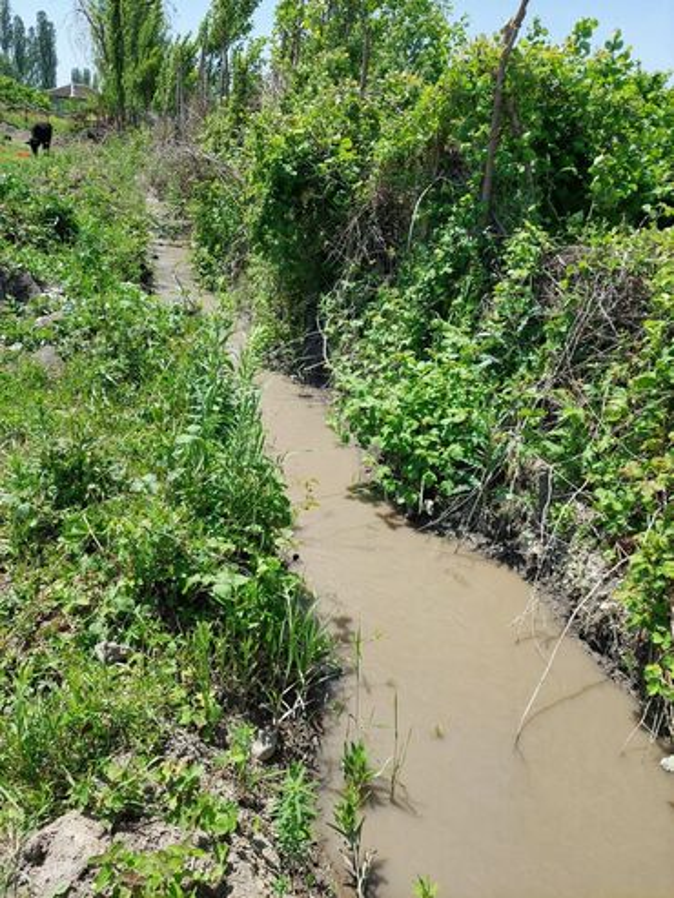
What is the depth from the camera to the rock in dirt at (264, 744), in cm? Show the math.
Edge pixels: (267, 727), (267, 761)
Actual size across the view ~ 14.8 cm
Size in pixels = 761 - 727 = 34 px
Focal length ~ 720 px
Depth = focal length * actual size / size in pixels = 720 * 14.8 / 34 = 313.4 cm
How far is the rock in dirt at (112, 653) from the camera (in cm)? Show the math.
Edge pixels: (93, 650), (130, 654)
Actual size across the view ~ 16.7 cm
Size in pixels = sqrt((130 - 93)**2 + (654 - 650)**2) = 37 px
Depth = focal length * actual size / size in pixels = 720 * 16.7 / 37 = 325.0 cm
